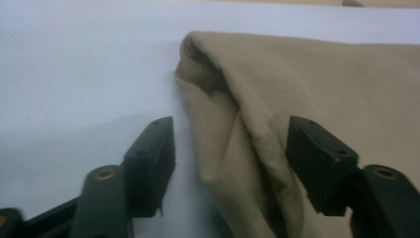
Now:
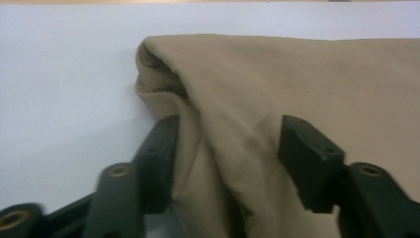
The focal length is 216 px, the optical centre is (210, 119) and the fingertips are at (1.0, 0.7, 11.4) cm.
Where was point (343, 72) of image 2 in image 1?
[360, 72]
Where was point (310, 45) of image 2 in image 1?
[332, 46]
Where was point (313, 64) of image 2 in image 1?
[335, 64]
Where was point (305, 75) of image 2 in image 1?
[327, 73]
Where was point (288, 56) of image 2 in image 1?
[313, 55]
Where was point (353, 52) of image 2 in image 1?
[370, 54]
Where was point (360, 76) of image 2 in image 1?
[375, 77]
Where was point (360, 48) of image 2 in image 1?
[376, 51]
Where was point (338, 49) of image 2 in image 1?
[357, 51]
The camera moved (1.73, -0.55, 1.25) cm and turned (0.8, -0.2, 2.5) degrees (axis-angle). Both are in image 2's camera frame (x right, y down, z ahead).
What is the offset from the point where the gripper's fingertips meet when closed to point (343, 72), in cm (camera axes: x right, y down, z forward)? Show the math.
Same point in image 1: (360, 72)
Lens distortion: small
Without the rotation = (360, 72) rotated by (-0.8, 0.2, -2.5) degrees = (359, 69)
Parallax in x = 359 − 343 = 16 px
Pixels from centre = 359 − 210 = 149 px
Depth = (focal length × move right − pixels from centre × move ahead) / parallax = (216 × 1.73 − 149 × 1.25) / 16 = (373.68 − 186.25) / 16 = 187.43 / 16 = 11.7 cm
Right of the camera = (x − centre x) × depth / focal length = (343 − 210) × 11.7 / 216 = 7.2 cm
Down from the camera = (y − centre y) × depth / focal length = (72 − 119) × 11.7 / 216 = -2.5 cm
Offset = (right, down, depth) − fingertips = (7.2, -2.5, 11.7) − (1.0, 0.7, 11.4) = (6.2, -3.2, 0.3) cm
Would closing now pinch that exact spot? no
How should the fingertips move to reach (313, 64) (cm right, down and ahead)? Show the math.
Same point in image 1: (335, 64)
Lens distortion: small
Without the rotation = (335, 64) rotated by (-0.8, 0.2, -2.5) degrees = (333, 62)
Parallax in x = 333 − 313 = 20 px
Pixels from centre = 333 − 210 = 123 px
Depth = (focal length × move right − pixels from centre × move ahead) / parallax = (216 × 1.73 − 123 × 1.25) / 20 = (373.68 − 153.75) / 20 = 219.93 / 20 = 11.0 cm
Right of the camera = (x − centre x) × depth / focal length = (313 − 210) × 11.0 / 216 = 5.2 cm
Down from the camera = (y − centre y) × depth / focal length = (64 − 119) × 11.0 / 216 = -2.8 cm
Offset = (right, down, depth) − fingertips = (5.2, -2.8, 11.0) − (1.0, 0.7, 11.4) = (4.2, -3.5, -0.4) cm
Would closing now pinch that exact spot? no
